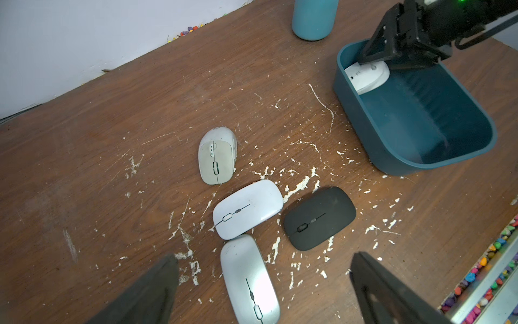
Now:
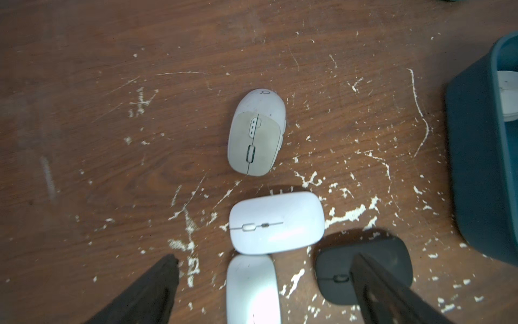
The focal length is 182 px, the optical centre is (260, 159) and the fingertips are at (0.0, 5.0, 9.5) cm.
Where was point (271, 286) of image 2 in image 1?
[257, 257]
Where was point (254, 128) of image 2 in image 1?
[212, 150]
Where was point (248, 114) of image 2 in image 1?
[207, 143]
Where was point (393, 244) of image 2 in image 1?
[332, 190]
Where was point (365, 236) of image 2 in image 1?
[315, 196]
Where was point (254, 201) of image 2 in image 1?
[227, 198]
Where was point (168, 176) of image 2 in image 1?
[162, 208]
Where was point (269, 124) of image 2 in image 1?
[222, 144]
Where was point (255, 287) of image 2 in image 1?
[243, 259]
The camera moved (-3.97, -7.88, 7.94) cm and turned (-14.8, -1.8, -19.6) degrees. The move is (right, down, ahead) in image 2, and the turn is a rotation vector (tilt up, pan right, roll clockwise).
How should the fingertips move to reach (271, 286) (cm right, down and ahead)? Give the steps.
Match in image 1: (257, 257)
Lens distortion: small
Without the rotation = (257, 257) rotated by (14.8, 1.8, 19.6) degrees = (241, 198)
Disparity in y = 198 - 286 = -88 px
Pixels from centre = 198 - 159 = 39 px
Depth = (focal length * move down - pixels from centre * move ahead) / disparity = (182 * (-7.88) - 39 * 7.94) / (-88) = (-1434.16 - 309.66) / (-88) = -1743.82 / (-88) = 19.8 cm
Right of the camera ~ 1.2 cm
Down from the camera ~ 13.0 cm
From the fingertips = (right, down, depth) - fingertips = (1.2, 13.0, 19.8) - (0.0, 5.0, 9.5) = (1.2, 8.0, 10.3) cm
Between the fingers? no
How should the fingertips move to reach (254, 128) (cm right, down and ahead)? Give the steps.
Match in image 1: (212, 150)
Lens distortion: small
Without the rotation = (212, 150) rotated by (14.8, 1.8, 19.6) degrees = (230, 87)
Disparity in y = 87 - 128 = -41 px
Pixels from centre = 87 - 159 = -72 px
Depth = (focal length * move down - pixels from centre * move ahead) / disparity = (182 * (-7.88) - (-72) * 7.94) / (-41) = (-1434.16 - (-571.68)) / (-41) = -862.48 / (-41) = 21.0 cm
Right of the camera ~ -0.7 cm
Down from the camera ~ -3.3 cm
From the fingertips = (right, down, depth) - fingertips = (-0.7, -3.3, 21.0) - (0.0, 5.0, 9.5) = (-0.7, -8.3, 11.5) cm
Between the fingers? no
